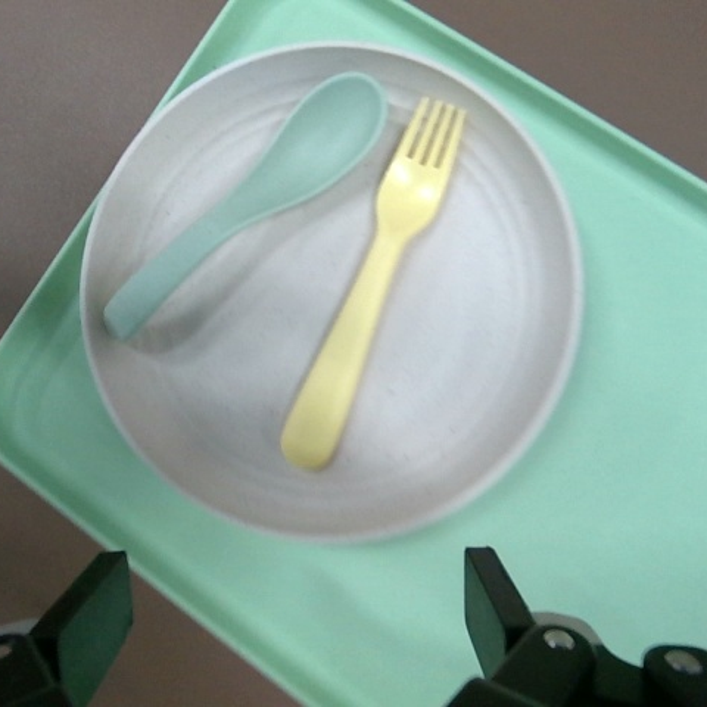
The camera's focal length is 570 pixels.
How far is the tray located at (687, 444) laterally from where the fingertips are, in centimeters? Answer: 15.5cm right
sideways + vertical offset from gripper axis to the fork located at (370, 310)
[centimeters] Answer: 2.6cm right / 7.0cm up
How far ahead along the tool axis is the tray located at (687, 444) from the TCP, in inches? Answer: approx. 2.7in
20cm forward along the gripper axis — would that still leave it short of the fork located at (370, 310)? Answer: no
